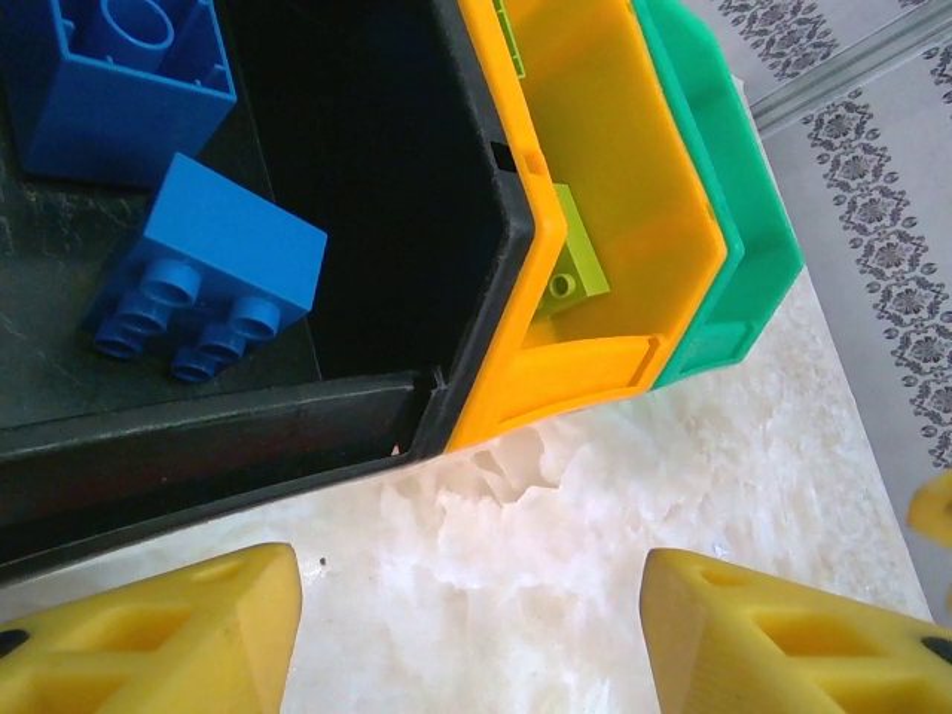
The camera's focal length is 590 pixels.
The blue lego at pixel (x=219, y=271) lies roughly 7.0 cm from the fingertips.
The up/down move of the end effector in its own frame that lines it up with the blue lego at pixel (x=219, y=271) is 4.0 cm up.
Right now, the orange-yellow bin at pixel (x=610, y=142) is 19.2 cm from the gripper tips.
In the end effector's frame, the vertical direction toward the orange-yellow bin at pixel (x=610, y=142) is up.
